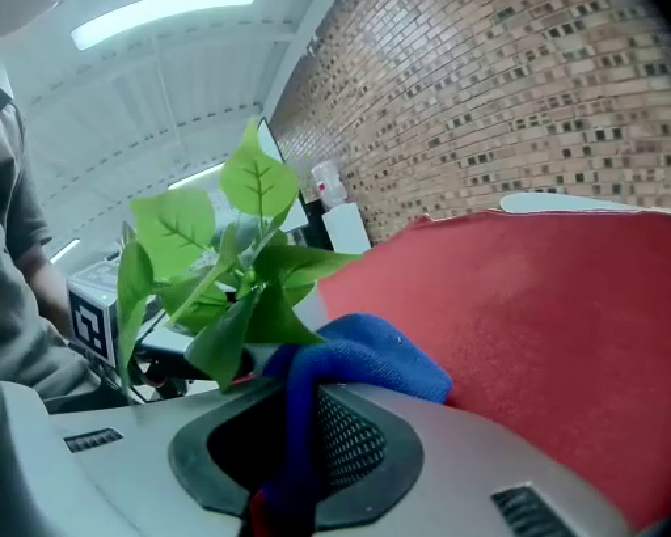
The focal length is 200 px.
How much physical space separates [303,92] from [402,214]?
2067mm

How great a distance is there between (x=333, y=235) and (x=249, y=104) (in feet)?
10.870

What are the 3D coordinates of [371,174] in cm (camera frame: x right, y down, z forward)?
(41.4, -101.9, 208.6)

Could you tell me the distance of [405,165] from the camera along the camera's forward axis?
1.715 metres

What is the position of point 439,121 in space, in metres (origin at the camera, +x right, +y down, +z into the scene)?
(0.827, -1.102, 1.271)

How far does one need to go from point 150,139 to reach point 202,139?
1190 mm

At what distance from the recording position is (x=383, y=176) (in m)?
1.972

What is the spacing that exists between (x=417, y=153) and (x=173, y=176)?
18.763 ft

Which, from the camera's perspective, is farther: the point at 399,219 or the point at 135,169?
the point at 135,169

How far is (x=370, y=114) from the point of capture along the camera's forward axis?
1.682 m

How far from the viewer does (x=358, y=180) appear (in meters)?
2.280

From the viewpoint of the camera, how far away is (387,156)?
1.813 meters

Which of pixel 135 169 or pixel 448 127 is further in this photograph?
pixel 135 169

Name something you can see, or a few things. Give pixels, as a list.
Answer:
- fluffy blue cloth (378,349)

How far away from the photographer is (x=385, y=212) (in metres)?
2.196

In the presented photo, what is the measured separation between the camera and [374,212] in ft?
7.670

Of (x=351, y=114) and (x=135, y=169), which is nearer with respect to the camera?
(x=351, y=114)

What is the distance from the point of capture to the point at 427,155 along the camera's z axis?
1.500 meters
